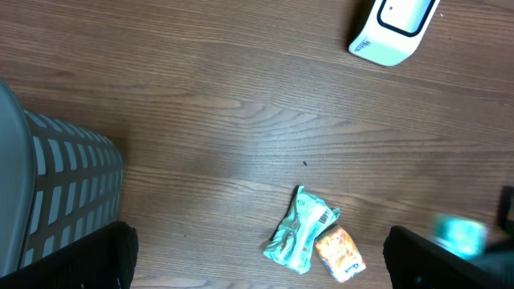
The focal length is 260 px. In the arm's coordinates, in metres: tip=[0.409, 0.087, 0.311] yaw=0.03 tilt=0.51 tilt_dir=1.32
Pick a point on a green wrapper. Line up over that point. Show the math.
Green wrapper: pixel (301, 234)
Going straight down, the gripper lands at: (227, 172)
Gap right in the image ~ 0.109 m
Gap up in the image ~ -0.089 m
Image right, in the arm's axes = (cos(yaw), sin(yaw)) = (cos(0.03), sin(0.03)) = (1.000, 0.030)
Image up, in the arm's axes = (-sin(yaw), cos(yaw)) = (-0.030, 1.000)
Move = gap right * image right + gap up * image up = 0.109 * (1.000, 0.030) + (-0.089) * (-0.030, 1.000) = (0.112, -0.086) m
Target = tip + move = (0.409, 0.087) + (0.112, -0.086) = (0.521, 0.001) m
Distance to move = sqrt(0.112**2 + (-0.086)**2) = 0.141 m
Lined up already (within 0.02 m)? 0.141 >= 0.02, so no
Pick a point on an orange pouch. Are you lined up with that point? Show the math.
Orange pouch: pixel (341, 254)
Going straight down, the gripper lands at: (227, 172)
Gap right in the image ~ 0.175 m
Gap up in the image ~ -0.125 m
Image right, in the arm's axes = (cos(yaw), sin(yaw)) = (cos(0.03), sin(0.03)) = (1.000, 0.030)
Image up, in the arm's axes = (-sin(yaw), cos(yaw)) = (-0.030, 1.000)
Move = gap right * image right + gap up * image up = 0.175 * (1.000, 0.030) + (-0.125) * (-0.030, 1.000) = (0.179, -0.120) m
Target = tip + move = (0.409, 0.087) + (0.179, -0.120) = (0.588, -0.033) m
Distance to move = sqrt(0.179**2 + (-0.120)**2) = 0.216 m
Lined up (within 0.02 m)? 0.216 >= 0.02, so no
